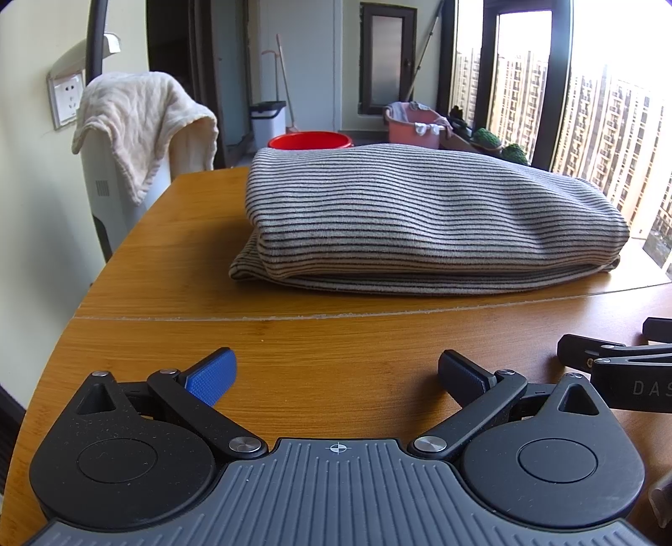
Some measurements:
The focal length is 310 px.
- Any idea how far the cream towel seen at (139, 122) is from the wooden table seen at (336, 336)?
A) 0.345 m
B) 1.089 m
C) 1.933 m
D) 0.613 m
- A
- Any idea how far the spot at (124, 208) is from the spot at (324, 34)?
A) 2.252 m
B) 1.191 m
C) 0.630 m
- A
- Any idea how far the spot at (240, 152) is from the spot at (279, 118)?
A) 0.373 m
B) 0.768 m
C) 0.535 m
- A
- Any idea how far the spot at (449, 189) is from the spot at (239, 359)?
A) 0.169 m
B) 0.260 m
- A
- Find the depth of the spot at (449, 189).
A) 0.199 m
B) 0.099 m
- A
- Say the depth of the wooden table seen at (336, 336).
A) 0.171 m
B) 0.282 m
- A
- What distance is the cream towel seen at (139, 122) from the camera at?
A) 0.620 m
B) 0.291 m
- B
